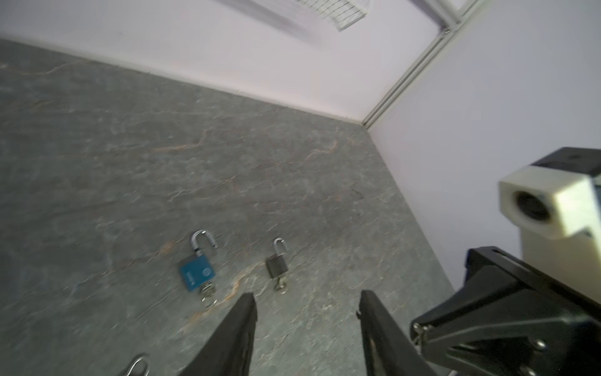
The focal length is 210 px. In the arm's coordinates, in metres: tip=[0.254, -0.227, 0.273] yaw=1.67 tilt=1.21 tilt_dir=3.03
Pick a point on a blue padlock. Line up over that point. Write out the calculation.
Blue padlock: at (197, 272)
Spot straight below the gripper: (201, 350)
Gap right in the picture ≈ -0.031 m
Gap up in the picture ≈ 0.081 m
Picture right, in the arm's axes = (cos(yaw), sin(yaw)) = (cos(1.67), sin(1.67)) = (-0.099, 0.995)
Picture up, in the arm's axes = (-sin(yaw), cos(yaw)) = (-0.995, -0.099)
Move = gap right × picture right + gap up × picture up = -0.031 × (-0.099, 0.995) + 0.081 × (-0.995, -0.099) = (-0.078, -0.039) m
New position = tip + move = (0.254, -0.227) + (-0.078, -0.039) = (0.176, -0.266) m
Distance to move = √((-0.078)² + (-0.039)²) = 0.087 m
Lined up to begin with (within 0.02 m)? 0.087 ≥ 0.02, so no
